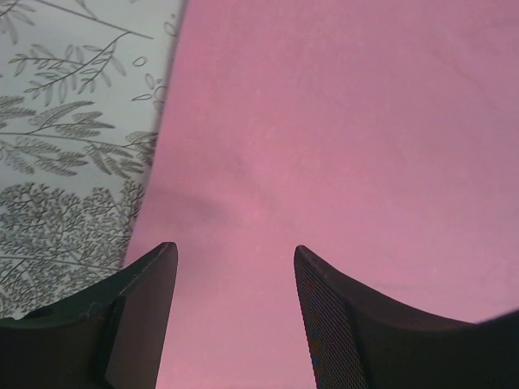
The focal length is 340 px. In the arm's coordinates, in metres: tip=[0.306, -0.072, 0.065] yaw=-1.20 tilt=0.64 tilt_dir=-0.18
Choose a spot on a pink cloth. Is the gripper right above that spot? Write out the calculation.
Pink cloth: at (347, 129)
Spot straight below the gripper: (201, 214)
Offset right in the picture ≈ 0.092 m
Offset up in the picture ≈ 0.045 m
Picture right, in the arm's axes = (cos(yaw), sin(yaw)) = (cos(-1.20), sin(-1.20)) = (0.362, -0.932)
Picture up, in the arm's axes = (-sin(yaw), cos(yaw)) = (0.932, 0.362)
Move = offset right * picture right + offset up * picture up = 0.092 * (0.362, -0.932) + 0.045 * (0.932, 0.362) = (0.075, -0.069) m
Goal = tip + move = (0.306, -0.072) + (0.075, -0.069) = (0.381, -0.141) m
Length of the move = sqrt(0.075^2 + (-0.069)^2) = 0.102 m
Lined up (within 0.02 m)? 0.102 >= 0.02, so no
